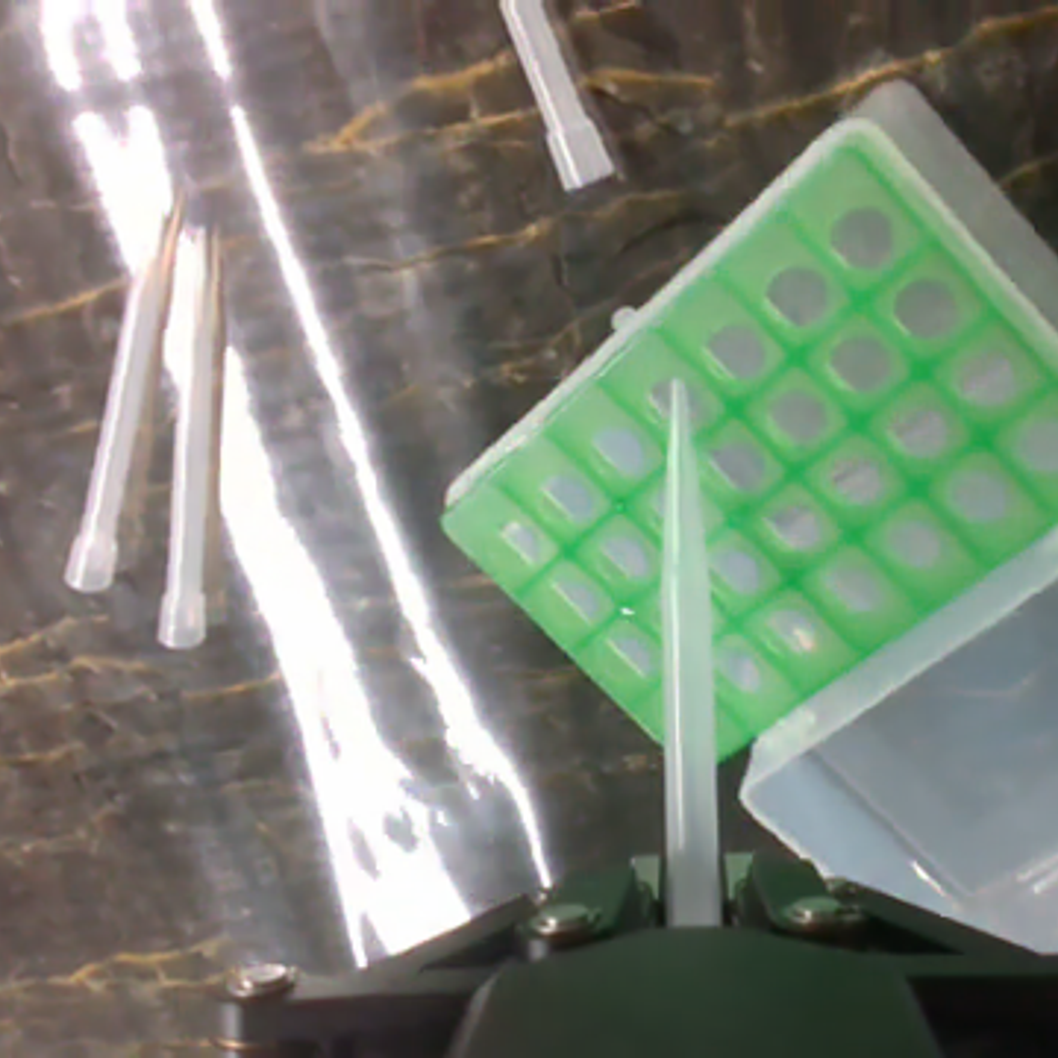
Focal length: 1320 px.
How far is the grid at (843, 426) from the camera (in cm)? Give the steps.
Physical span ≈ 12.2 cm
Edges: (582, 666), (1000, 283)
Apparent span = sqrt((1000 - 582)^2 + (666 - 283)^2) = 567 px
Depth = focal length * physical span / apparent span = 1320 * 12.2 / 567 = 28.4 cm
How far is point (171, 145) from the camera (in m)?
0.407
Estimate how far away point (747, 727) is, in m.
0.293
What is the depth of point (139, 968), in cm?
56.0
